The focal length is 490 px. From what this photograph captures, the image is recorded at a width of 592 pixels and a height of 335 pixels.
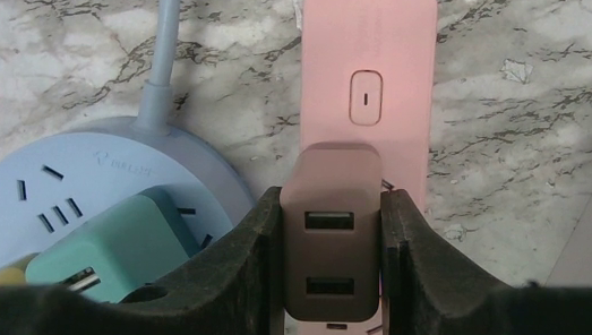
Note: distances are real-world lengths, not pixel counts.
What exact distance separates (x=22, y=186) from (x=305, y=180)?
11.5cm

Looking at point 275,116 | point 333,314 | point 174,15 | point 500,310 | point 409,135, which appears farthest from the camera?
point 275,116

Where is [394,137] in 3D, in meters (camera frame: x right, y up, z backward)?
(0.032, 0.010, -0.155)

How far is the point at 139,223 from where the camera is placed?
15.3 cm

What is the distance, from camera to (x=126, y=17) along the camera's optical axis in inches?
7.65

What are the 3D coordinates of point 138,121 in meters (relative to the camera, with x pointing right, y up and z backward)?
(-0.056, 0.017, -0.185)

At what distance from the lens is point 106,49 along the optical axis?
0.199m

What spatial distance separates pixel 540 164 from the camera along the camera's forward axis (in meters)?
0.184

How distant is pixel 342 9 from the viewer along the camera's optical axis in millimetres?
151

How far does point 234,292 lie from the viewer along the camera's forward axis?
3.04 inches

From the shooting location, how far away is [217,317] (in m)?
0.060

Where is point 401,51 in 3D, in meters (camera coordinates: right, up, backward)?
(0.033, 0.036, -0.150)

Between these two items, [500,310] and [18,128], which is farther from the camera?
[18,128]

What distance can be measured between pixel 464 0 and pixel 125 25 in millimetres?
130

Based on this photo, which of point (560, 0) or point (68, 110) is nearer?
point (560, 0)

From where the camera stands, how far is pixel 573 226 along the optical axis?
7.40 inches

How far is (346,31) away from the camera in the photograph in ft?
0.498

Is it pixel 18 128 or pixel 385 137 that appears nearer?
pixel 385 137

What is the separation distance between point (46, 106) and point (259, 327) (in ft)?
0.533

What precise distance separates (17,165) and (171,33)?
71 millimetres

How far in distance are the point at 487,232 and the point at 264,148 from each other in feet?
0.317

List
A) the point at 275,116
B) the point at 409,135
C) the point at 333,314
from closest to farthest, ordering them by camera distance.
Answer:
the point at 333,314 < the point at 409,135 < the point at 275,116

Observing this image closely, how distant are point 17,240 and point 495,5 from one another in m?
0.194
